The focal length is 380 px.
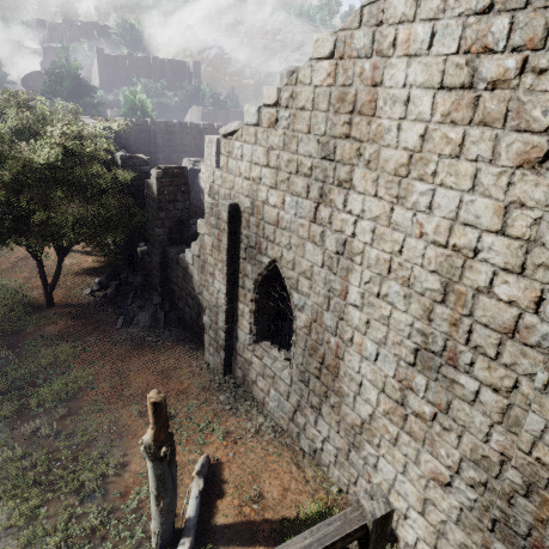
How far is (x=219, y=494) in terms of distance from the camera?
30.7ft

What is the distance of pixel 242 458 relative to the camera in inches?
405

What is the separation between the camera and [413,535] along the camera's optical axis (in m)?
7.97

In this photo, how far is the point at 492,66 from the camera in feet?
15.7

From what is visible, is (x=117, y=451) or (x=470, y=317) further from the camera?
(x=117, y=451)

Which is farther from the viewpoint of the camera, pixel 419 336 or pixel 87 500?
pixel 87 500

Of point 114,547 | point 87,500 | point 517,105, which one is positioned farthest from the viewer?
point 87,500

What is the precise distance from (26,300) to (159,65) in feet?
222

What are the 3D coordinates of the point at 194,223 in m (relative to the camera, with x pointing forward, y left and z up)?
(22.88, 4.74, 3.16)

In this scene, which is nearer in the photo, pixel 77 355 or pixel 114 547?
pixel 114 547

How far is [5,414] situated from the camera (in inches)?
447

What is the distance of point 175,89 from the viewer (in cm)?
7328

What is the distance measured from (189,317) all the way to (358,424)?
8.64m

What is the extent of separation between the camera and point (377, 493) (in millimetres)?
4053

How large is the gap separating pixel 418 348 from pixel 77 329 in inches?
523

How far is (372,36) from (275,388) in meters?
9.04

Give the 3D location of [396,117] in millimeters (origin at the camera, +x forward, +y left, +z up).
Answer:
(6171, -2071, 2662)

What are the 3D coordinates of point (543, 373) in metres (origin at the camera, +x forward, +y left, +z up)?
(5.03, -3.55, -1.29)

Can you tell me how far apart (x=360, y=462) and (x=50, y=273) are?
58.0 feet

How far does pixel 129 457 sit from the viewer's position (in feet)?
33.7

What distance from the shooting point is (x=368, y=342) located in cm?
789

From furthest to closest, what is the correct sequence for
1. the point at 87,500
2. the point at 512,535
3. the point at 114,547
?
the point at 87,500
the point at 114,547
the point at 512,535

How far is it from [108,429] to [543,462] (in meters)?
10.1
